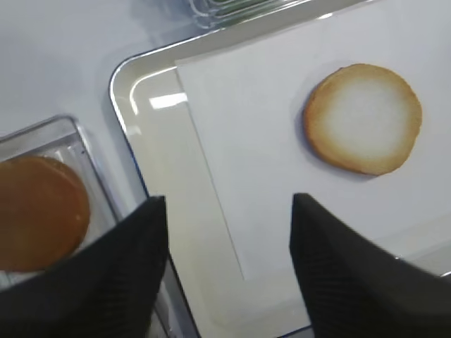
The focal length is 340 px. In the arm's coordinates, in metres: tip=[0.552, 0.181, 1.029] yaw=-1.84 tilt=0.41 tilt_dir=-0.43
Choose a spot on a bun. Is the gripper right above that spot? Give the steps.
Bun: at (362, 115)
Where the gripper would land: (212, 191)
Offset right in the picture ≈ 0.128 m
Offset up in the picture ≈ 0.064 m
Picture right, in the arm's axes = (cos(yaw), sin(yaw)) = (cos(-1.84), sin(-1.84)) = (-0.266, -0.964)
Picture up, in the arm's axes = (-sin(yaw), cos(yaw)) = (0.964, -0.266)
Move = offset right * picture right + offset up * picture up = 0.128 * (-0.266, -0.964) + 0.064 * (0.964, -0.266) = (0.028, -0.140) m
Target = tip + move = (0.552, 0.181) + (0.028, -0.140) = (0.580, 0.041) m
Length of the move = sqrt(0.028^2 + (-0.140)^2) = 0.143 m
Lined up (within 0.02 m)? 0.143 >= 0.02, so no
